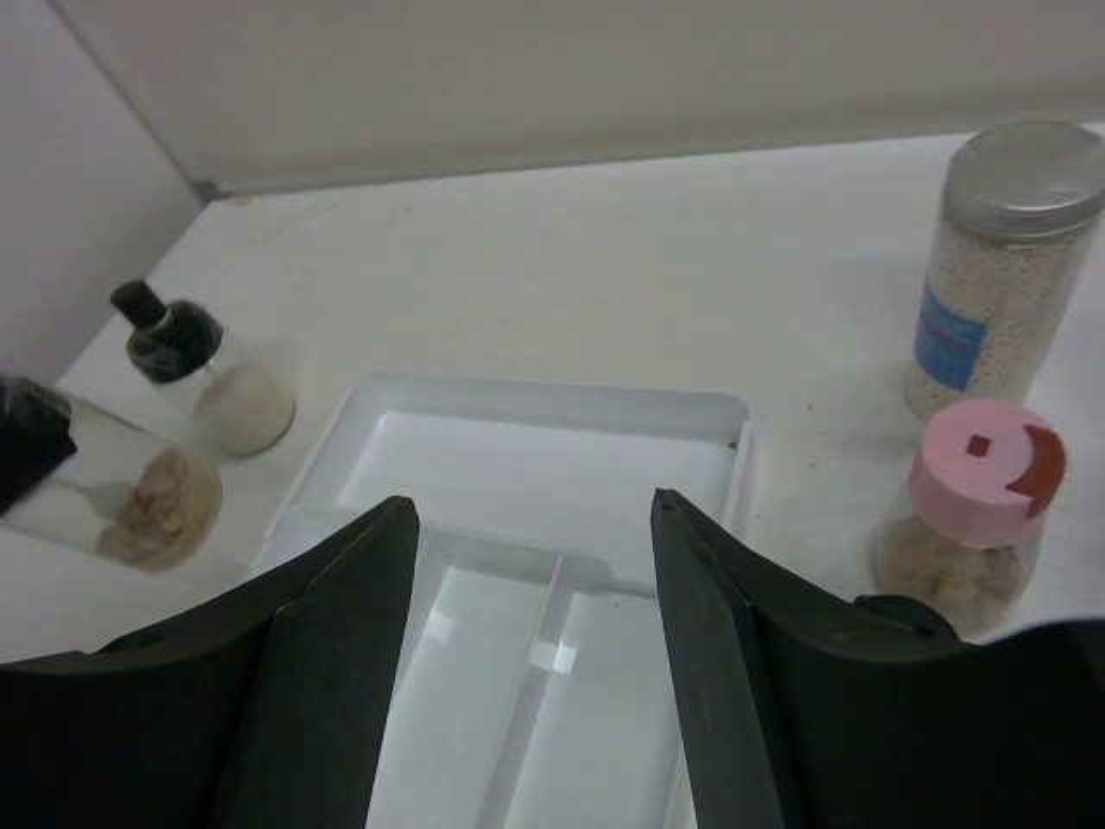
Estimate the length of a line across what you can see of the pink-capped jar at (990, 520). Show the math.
Physical size ≈ 5.4 cm
Edge pixels: (906, 479), (1038, 543)
Apparent size = √((1038 − 906)² + (543 − 479)²) = 147 px
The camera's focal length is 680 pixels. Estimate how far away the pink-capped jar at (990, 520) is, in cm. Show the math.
Depth = focal length × physical size / apparent size = 680 × 5.4 / 147 = 25.0 cm
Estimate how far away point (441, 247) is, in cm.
60.7
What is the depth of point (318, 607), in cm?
9.0
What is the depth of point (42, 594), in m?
0.484
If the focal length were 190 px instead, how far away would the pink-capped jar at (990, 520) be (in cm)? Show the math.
Depth = focal length × physical size / apparent size = 190 × 5.4 / 147 = 7.0 cm
